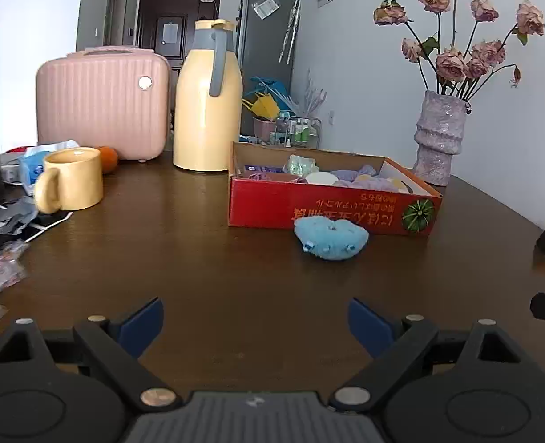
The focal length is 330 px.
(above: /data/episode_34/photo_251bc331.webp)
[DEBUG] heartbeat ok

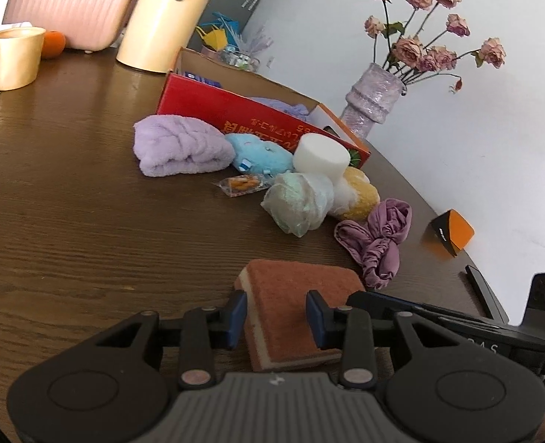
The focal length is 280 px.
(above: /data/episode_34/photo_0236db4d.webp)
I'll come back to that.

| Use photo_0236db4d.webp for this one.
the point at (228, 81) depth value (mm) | 495 |
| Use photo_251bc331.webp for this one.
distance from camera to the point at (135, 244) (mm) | 386 |
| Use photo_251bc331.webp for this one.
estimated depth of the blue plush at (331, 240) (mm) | 392 |
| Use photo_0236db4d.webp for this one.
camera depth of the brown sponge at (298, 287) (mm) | 177 |
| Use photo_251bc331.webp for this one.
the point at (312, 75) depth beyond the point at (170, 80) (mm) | 1876 |
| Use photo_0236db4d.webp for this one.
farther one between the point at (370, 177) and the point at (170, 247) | point at (370, 177) |
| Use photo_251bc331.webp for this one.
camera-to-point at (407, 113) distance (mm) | 1284 |
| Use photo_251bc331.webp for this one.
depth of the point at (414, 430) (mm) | 46 |
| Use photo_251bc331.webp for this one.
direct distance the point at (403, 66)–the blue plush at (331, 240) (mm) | 1243 |
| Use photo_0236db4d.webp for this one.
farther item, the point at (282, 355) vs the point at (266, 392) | point at (282, 355) |
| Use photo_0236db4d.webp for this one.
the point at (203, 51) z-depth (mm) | 2432 |
